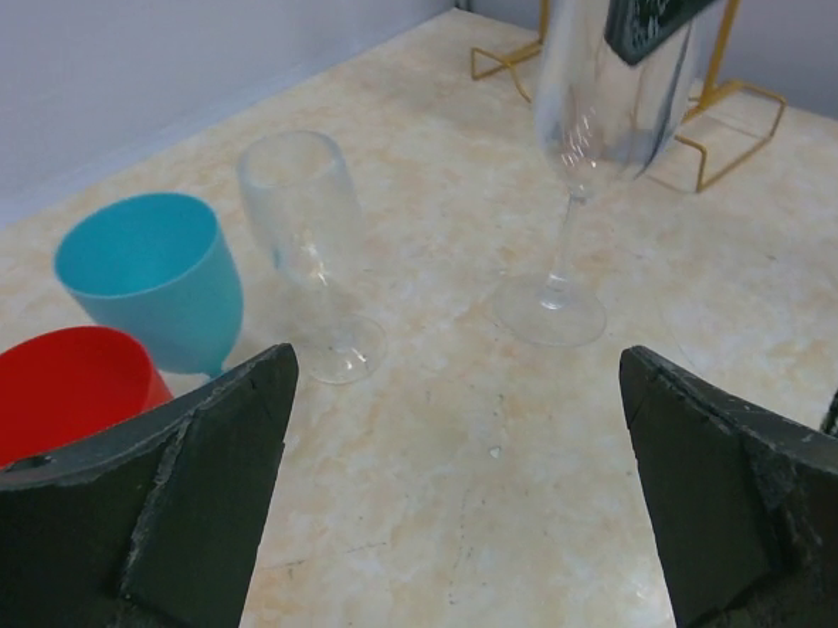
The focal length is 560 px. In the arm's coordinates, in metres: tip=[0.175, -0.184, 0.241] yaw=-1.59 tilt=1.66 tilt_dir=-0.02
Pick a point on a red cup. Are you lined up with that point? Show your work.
Red cup: at (68, 383)
Where the gripper would land if lowered straight down: (481, 609)
Error right in the picture ≈ -0.186 m
Error up in the picture ≈ 0.055 m
Picture right, in the arm's axes = (cos(yaw), sin(yaw)) = (cos(-1.59), sin(-1.59)) = (-0.019, -1.000)
Picture up, in the arm's axes = (-sin(yaw), cos(yaw)) = (1.000, -0.019)
Move = error right × picture right + error up × picture up = -0.186 × (-0.019, -1.000) + 0.055 × (1.000, -0.019) = (0.059, 0.185) m
Target = tip + move = (0.175, -0.184) + (0.059, 0.185) = (0.234, 0.001) m
Distance to move = √(0.059² + 0.185²) = 0.194 m
Lined up (within 0.02 m)? 0.194 ≥ 0.02, so no
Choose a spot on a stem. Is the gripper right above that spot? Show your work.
Stem: at (553, 298)
Where the gripper would land if lowered straight down: (481, 609)
Error right in the picture ≈ 0.066 m
Error up in the picture ≈ 0.235 m
Picture right, in the arm's axes = (cos(yaw), sin(yaw)) = (cos(-1.59), sin(-1.59)) = (-0.019, -1.000)
Picture up, in the arm's axes = (-sin(yaw), cos(yaw)) = (1.000, -0.019)
Move = error right × picture right + error up × picture up = 0.066 × (-0.019, -1.000) + 0.235 × (1.000, -0.019) = (0.234, -0.070) m
Target = tip + move = (0.175, -0.184) + (0.234, -0.070) = (0.409, -0.254) m
Distance to move = √(0.234² + (-0.070)²) = 0.244 m
Lined up (within 0.02 m)? 0.244 ≥ 0.02, so no
